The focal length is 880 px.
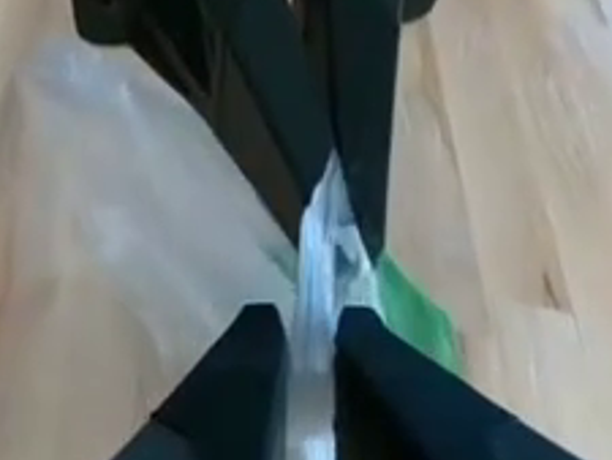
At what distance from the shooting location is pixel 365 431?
0.283 feet

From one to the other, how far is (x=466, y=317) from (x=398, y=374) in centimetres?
28.6

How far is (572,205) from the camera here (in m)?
0.436

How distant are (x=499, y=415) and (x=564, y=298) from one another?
328 millimetres

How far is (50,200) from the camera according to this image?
32.7cm

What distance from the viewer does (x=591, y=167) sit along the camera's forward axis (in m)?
0.461

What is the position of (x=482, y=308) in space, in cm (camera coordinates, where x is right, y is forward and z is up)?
(7.2, 37.3, -3.2)

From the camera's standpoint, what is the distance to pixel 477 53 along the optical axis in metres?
0.490

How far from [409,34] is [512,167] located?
0.096 metres

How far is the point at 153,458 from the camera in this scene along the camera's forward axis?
0.223 feet

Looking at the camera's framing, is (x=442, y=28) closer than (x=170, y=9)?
No

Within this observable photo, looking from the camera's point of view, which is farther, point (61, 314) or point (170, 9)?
point (61, 314)

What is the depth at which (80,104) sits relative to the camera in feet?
1.191

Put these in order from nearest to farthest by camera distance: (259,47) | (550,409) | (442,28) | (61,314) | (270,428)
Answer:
(270,428)
(259,47)
(61,314)
(550,409)
(442,28)

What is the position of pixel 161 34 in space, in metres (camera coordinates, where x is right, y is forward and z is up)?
(-0.025, 0.150, 0.034)

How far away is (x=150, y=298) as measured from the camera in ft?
1.040

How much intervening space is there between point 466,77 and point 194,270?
21.3 centimetres

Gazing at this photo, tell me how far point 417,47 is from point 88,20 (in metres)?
0.336

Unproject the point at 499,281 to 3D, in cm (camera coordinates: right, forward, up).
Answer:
(8.1, 38.6, -2.2)

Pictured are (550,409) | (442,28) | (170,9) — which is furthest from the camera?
(442,28)

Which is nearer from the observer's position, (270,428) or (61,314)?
(270,428)

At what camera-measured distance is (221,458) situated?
68 millimetres

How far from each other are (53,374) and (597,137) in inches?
12.63
